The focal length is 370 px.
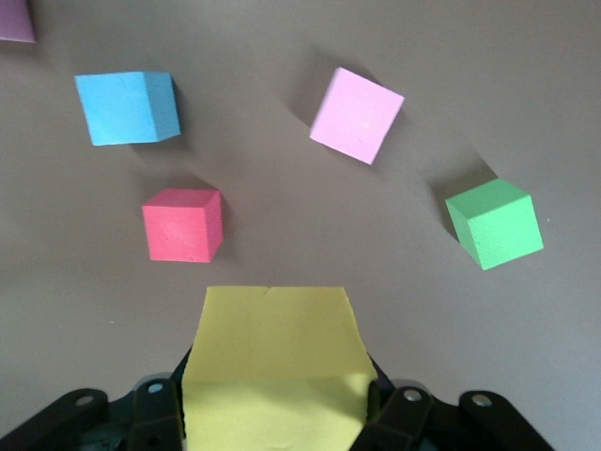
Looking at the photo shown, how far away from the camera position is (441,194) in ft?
1.31

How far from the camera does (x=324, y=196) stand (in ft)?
1.32

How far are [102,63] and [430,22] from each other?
320 millimetres

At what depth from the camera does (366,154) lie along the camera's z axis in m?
0.33

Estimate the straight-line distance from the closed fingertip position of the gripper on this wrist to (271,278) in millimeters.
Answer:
283

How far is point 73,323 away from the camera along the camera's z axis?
485mm

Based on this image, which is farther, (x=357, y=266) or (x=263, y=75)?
(x=357, y=266)

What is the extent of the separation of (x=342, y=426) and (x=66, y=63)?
16.44 inches

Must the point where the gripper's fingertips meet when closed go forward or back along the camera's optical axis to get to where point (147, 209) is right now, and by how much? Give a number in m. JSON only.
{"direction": "forward", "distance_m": 0.190}

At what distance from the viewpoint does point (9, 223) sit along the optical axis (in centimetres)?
43.1

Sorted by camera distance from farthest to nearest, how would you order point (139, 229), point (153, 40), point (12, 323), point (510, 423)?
1. point (12, 323)
2. point (139, 229)
3. point (153, 40)
4. point (510, 423)

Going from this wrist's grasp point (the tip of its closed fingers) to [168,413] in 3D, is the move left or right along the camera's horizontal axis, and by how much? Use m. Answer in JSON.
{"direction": "left", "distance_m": 0.026}

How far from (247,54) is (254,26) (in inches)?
0.98

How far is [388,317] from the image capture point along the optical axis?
462 mm

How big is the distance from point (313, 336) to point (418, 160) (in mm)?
302

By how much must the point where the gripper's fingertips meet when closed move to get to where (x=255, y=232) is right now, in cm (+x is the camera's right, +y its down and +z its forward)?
(-4.5, -5.9, 25.9)

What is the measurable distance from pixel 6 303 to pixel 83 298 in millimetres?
107

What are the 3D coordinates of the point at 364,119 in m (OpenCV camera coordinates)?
(0.053, -0.094, 0.313)

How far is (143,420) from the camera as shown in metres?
0.10

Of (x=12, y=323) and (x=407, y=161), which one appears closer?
(x=407, y=161)

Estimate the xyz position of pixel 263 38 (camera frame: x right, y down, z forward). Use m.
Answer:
(-0.038, -0.182, 0.345)

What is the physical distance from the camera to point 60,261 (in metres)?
0.45

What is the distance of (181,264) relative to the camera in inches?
17.49

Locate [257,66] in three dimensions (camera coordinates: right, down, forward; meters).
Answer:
(-0.045, -0.160, 0.355)

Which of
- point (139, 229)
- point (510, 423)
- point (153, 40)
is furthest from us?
point (139, 229)

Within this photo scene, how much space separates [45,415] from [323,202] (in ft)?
1.09

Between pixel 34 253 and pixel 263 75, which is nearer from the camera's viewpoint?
pixel 263 75
